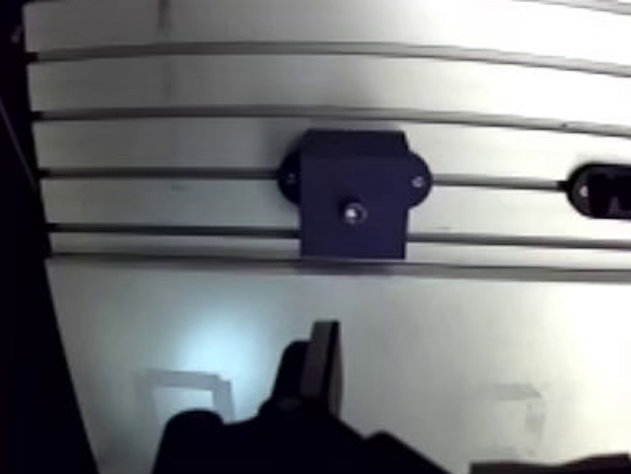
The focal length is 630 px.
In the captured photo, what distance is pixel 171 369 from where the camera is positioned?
56.1 centimetres

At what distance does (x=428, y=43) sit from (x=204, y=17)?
16.7cm

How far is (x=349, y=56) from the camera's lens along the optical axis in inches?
17.81

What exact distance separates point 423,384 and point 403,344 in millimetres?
47

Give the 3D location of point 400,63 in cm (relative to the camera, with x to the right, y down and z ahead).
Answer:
(6.1, -12.9, 45.2)

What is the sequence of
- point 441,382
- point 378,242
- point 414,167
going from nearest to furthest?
point 378,242 < point 414,167 < point 441,382

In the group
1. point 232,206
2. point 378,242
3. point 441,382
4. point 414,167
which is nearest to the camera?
point 378,242

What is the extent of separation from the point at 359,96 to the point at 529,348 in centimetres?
26.5

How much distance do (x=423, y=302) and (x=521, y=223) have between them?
105 millimetres

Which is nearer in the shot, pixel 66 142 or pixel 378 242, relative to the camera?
pixel 378 242

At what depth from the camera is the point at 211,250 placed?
20.65 inches

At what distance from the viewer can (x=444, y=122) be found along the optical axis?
46.8 cm

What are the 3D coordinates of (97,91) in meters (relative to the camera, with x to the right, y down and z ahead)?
(-0.175, -0.116, 0.475)

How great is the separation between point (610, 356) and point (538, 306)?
3.78 inches

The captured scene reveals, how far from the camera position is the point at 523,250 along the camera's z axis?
50.6 cm

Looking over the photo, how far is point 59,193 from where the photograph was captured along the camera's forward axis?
0.513 metres

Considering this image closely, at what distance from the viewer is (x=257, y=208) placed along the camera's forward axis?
506 mm

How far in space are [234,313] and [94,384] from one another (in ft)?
0.556

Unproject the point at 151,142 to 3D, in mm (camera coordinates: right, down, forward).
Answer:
(-131, -75, 490)

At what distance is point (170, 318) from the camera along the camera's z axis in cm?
53.9

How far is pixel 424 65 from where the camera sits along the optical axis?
451 mm

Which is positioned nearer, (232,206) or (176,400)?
(232,206)

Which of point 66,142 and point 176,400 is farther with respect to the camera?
point 176,400
